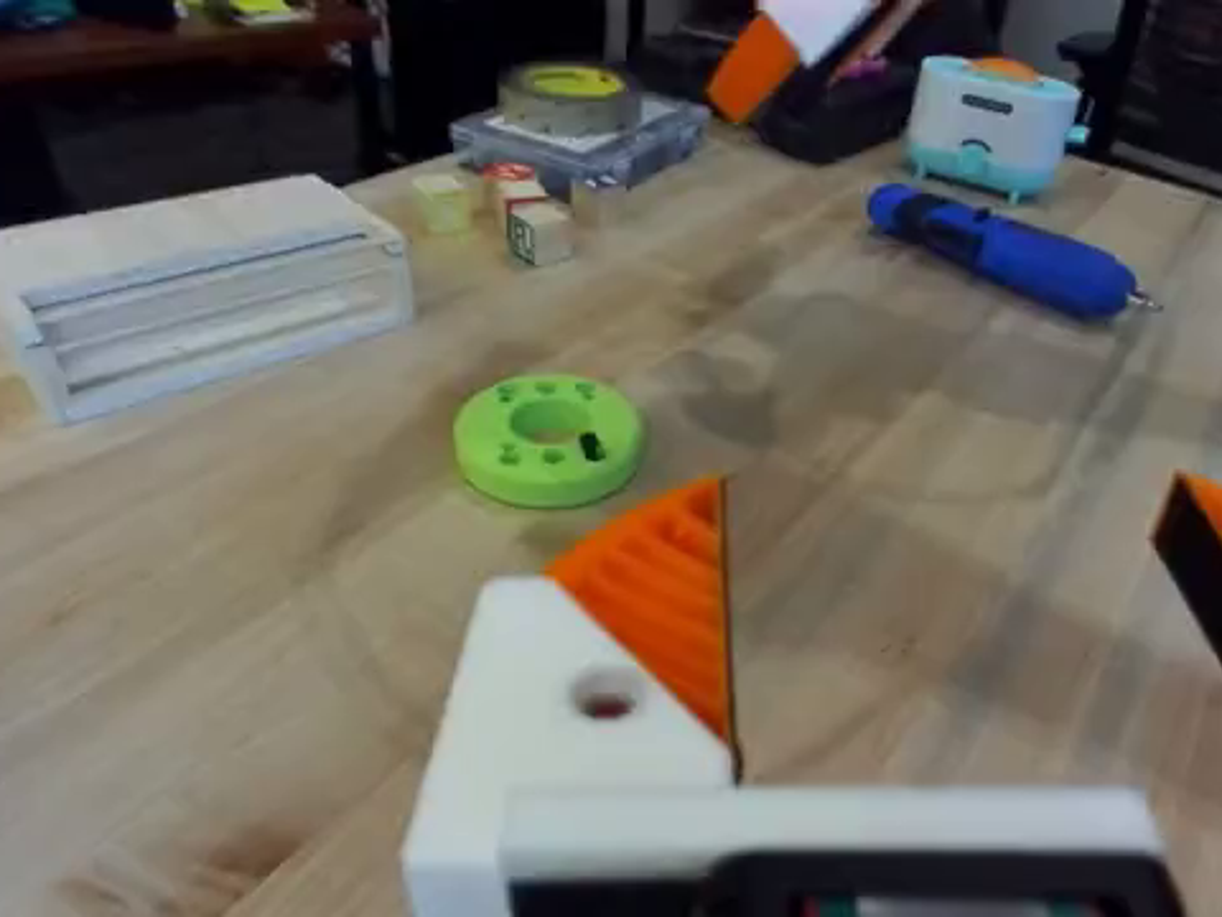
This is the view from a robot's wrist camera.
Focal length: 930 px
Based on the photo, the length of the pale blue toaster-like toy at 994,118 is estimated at 131 mm.
